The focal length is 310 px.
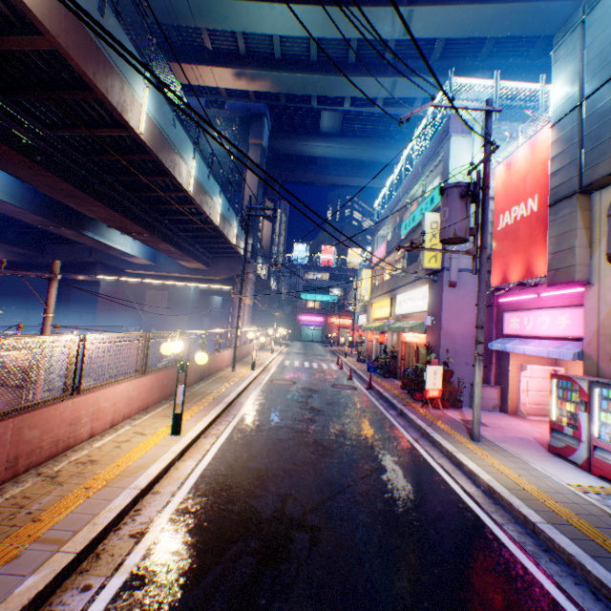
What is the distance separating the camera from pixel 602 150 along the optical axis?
7.68 meters

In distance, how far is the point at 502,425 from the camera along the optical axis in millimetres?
10328

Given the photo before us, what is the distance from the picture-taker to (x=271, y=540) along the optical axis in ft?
13.8

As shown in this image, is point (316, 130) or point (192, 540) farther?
point (316, 130)

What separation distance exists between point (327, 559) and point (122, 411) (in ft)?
19.9

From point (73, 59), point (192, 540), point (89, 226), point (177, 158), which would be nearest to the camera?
point (192, 540)

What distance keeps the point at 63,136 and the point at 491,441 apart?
18.4 meters

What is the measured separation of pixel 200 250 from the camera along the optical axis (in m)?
27.6

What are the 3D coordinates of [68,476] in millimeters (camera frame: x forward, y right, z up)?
(5016, -3895, -2813)

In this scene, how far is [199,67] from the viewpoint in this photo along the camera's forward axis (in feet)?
81.5

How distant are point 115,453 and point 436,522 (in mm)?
5957

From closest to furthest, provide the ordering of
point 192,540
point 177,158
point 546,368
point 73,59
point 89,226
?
point 192,540 < point 73,59 < point 546,368 < point 177,158 < point 89,226

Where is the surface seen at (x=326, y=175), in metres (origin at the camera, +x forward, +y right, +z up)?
(43.06, 2.89, 18.37)

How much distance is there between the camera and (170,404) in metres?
9.60

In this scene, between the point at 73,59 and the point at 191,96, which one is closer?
the point at 73,59

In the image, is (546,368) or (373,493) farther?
(546,368)

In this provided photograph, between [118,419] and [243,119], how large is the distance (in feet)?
111

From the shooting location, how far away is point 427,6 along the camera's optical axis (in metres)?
18.9

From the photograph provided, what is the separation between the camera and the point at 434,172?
16.0m

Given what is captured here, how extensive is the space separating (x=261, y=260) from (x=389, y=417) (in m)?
33.3

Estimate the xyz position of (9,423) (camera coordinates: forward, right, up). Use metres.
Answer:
(4.61, -4.47, -1.78)

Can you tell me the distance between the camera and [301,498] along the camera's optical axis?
209 inches

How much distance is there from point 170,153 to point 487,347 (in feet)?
53.5
